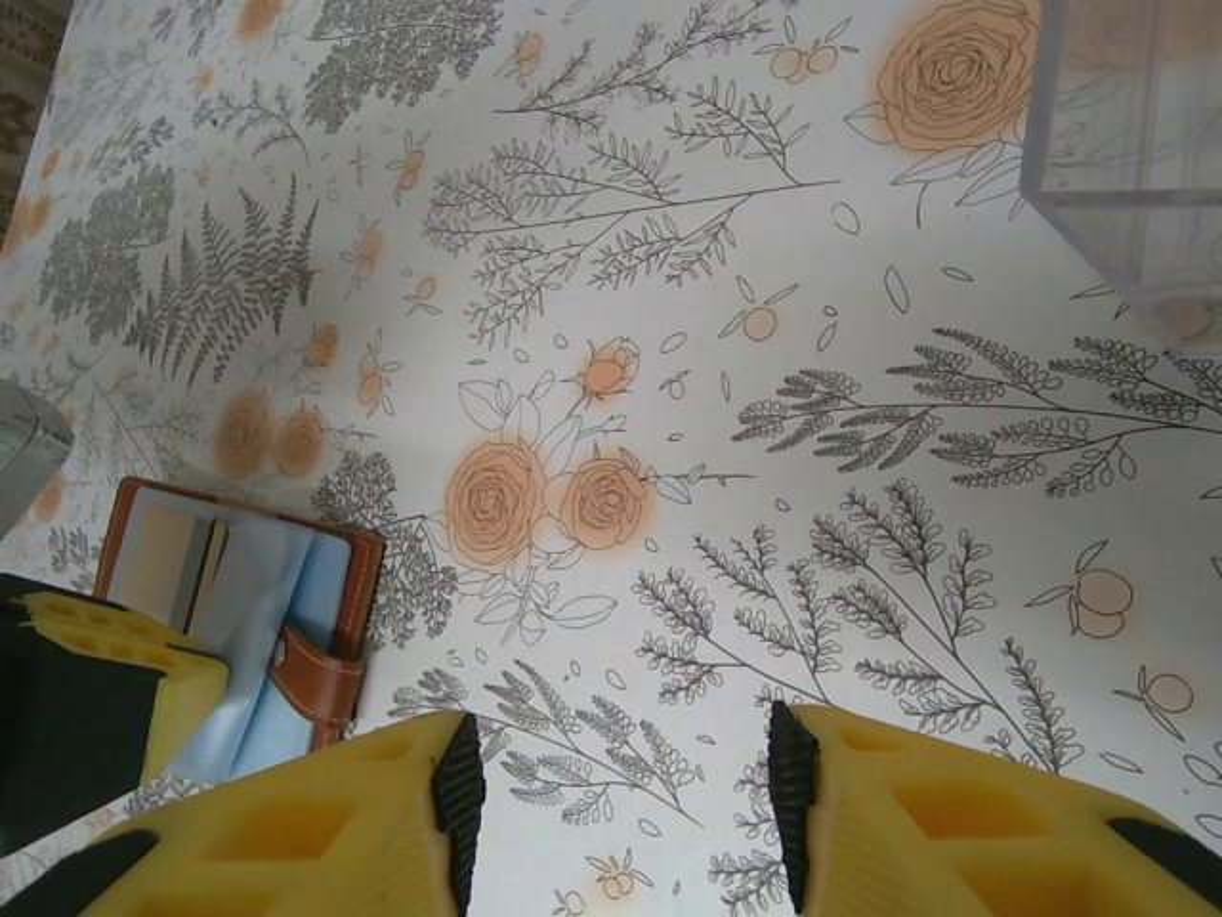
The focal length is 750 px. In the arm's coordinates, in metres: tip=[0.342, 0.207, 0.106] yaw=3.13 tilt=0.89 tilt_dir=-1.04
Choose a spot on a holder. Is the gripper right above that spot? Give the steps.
Holder: pixel (338, 642)
Where the gripper would land: (840, 710)
Offset right in the image ≈ -0.162 m
Offset up in the image ≈ 0.020 m
Image right, in the arm's axes = (cos(yaw), sin(yaw)) = (cos(3.13), sin(3.13)) = (-1.000, 0.012)
Image up, in the arm's axes = (-sin(yaw), cos(yaw)) = (-0.012, -1.000)
Move = offset right × image right + offset up × image up = -0.162 × (-1.000, 0.012) + 0.020 × (-0.012, -1.000) = (0.162, -0.022) m
Target = tip + move = (0.342, 0.207) + (0.162, -0.022) = (0.504, 0.185) m
Distance to move = √(0.162² + (-0.022)²) = 0.163 m
Lined up (within 0.02 m)? 0.163 ≥ 0.02, so no
